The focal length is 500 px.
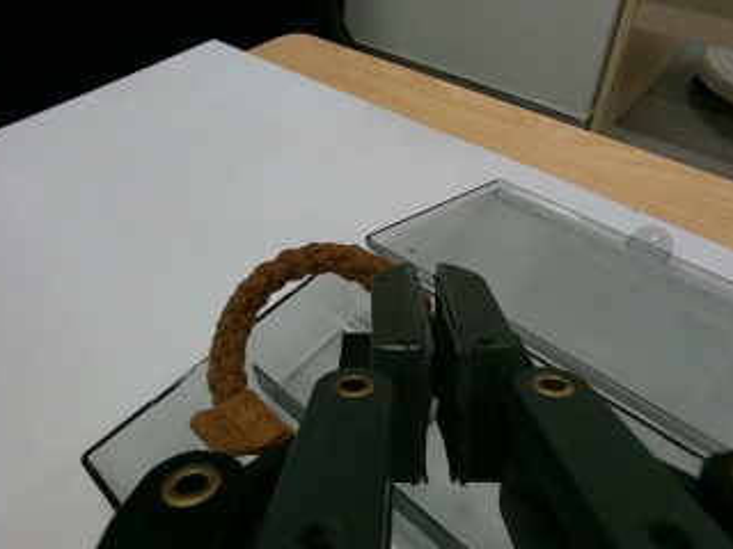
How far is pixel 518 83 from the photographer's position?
1354 millimetres

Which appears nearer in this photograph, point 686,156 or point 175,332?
point 175,332

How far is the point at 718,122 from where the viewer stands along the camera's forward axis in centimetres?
141.1

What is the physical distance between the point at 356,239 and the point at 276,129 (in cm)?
13.3

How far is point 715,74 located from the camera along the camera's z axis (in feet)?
4.64

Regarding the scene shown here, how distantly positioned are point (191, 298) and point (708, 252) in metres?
0.27

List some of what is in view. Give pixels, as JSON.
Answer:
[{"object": "small tan tag", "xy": [246, 424]}]

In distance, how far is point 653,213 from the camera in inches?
12.02

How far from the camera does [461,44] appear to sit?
1.37 meters

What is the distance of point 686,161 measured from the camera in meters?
1.29

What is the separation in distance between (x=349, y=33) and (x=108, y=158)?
4.189 feet

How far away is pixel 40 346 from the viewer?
0.24m

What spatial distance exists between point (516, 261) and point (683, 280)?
82 mm

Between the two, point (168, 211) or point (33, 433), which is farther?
point (168, 211)

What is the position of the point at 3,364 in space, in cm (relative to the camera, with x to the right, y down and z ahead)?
(-16.8, 4.2, 23.3)

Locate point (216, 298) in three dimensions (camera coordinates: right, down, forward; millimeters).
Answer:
(-75, 12, 253)

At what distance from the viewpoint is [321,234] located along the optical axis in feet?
0.92

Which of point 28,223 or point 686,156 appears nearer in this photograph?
point 28,223
